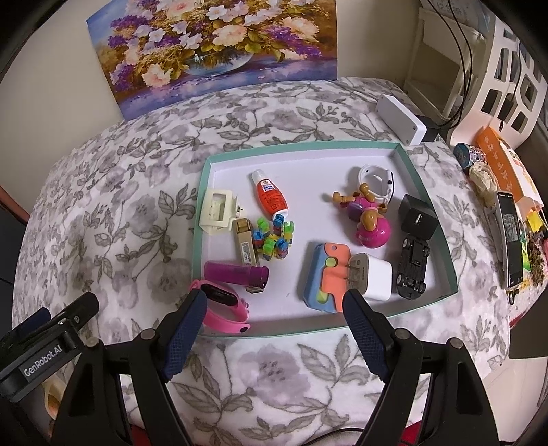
the orange glue bottle at [271, 196]-the magenta tube at [236, 273] closer to camera	The magenta tube.
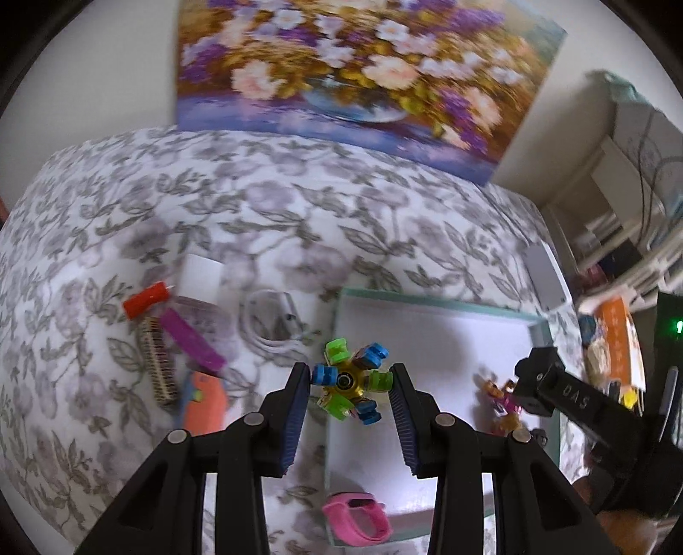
pixel [433, 185]-the red tube at [147, 299] closer to camera	The red tube at [147, 299].
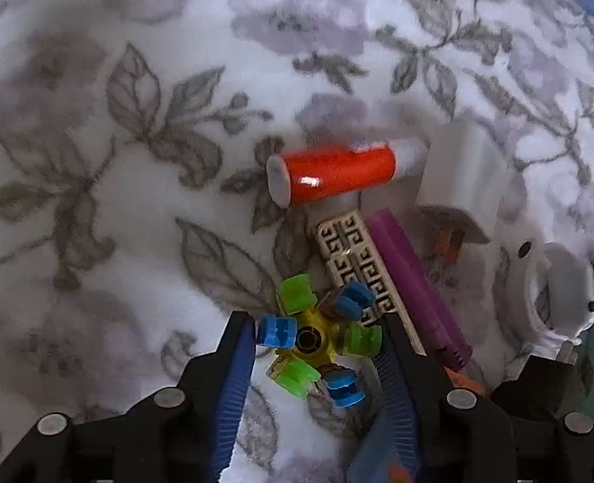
pixel [103, 448]-the orange-blue block at [388, 482] closer to camera	Pixel [103, 448].
